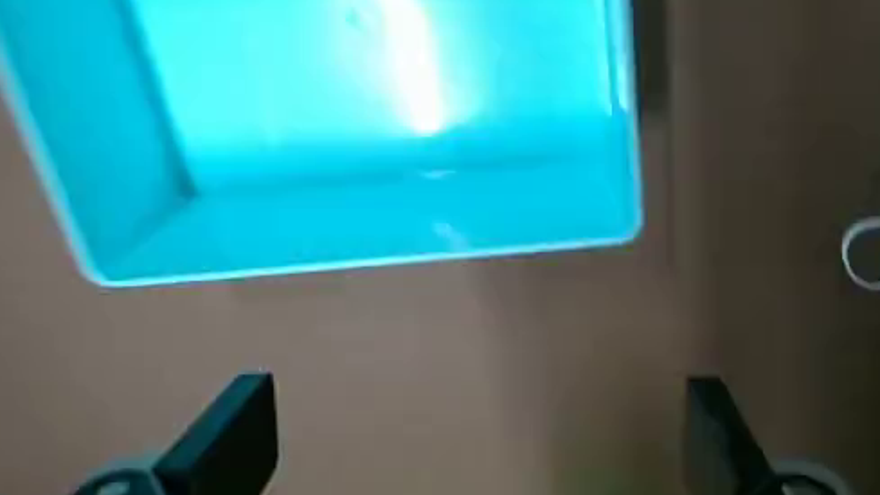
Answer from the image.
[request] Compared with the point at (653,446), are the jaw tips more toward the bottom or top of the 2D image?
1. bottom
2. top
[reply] 2
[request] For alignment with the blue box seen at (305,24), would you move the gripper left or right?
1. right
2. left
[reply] 2
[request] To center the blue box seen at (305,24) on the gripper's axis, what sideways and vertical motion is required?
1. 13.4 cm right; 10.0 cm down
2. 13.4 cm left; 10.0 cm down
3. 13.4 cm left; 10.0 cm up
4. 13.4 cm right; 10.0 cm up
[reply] 3
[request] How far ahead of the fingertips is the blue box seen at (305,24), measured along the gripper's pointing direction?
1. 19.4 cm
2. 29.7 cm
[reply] 2
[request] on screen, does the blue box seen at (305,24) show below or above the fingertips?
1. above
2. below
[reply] 1
